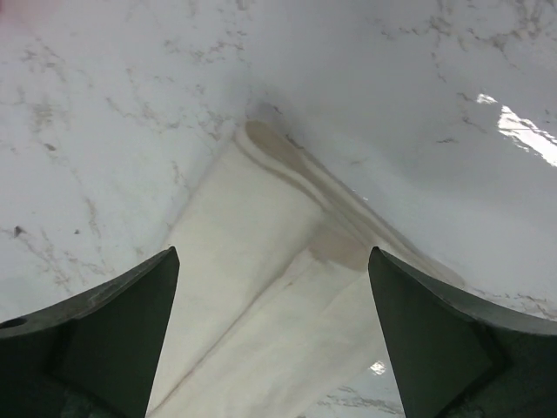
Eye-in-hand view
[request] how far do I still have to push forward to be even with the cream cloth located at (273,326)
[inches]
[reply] 0.8 in
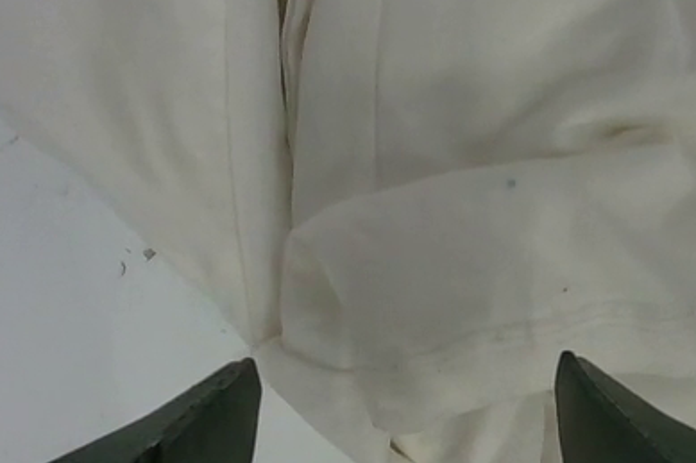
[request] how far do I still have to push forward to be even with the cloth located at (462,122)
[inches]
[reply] 2.7 in
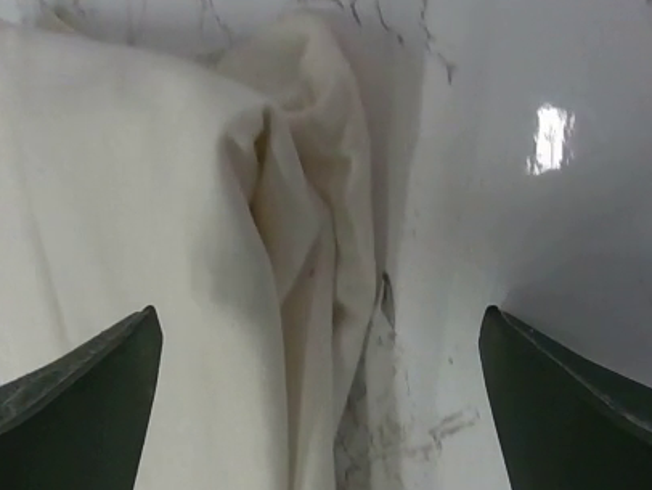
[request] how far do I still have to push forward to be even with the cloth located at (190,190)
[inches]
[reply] 1.1 in
